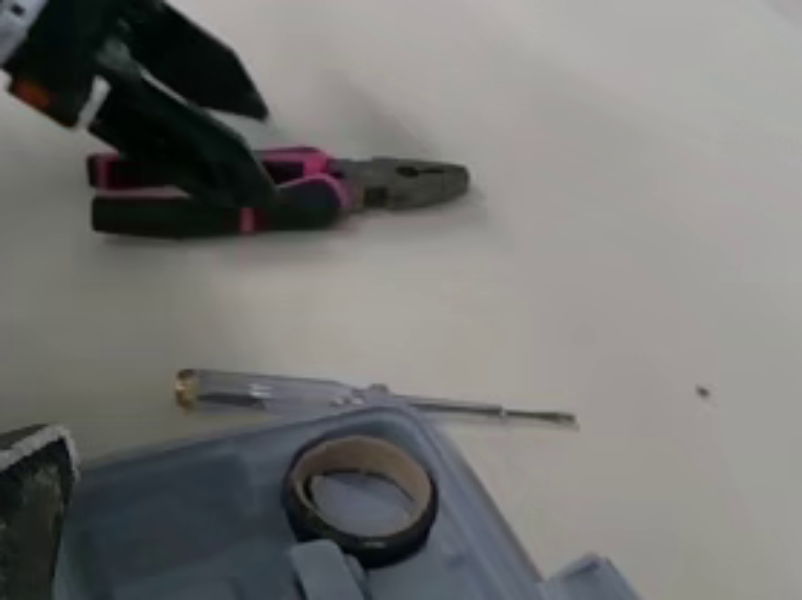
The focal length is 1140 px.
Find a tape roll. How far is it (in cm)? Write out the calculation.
Pixel: (379, 457)
Edges: (289, 467), (431, 524)
Span in the image = sqrt((431 - 289)^2 + (524 - 467)^2) = 153 px
Physical span ≈ 4.3 cm
Depth = focal length * physical span / span in the image = 1140 * 4.3 / 153 = 32.0 cm
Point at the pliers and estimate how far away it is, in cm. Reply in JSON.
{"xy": [327, 188], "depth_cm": 43.5}
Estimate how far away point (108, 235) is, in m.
0.430
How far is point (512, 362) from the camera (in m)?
0.395
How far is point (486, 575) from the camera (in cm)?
30.6
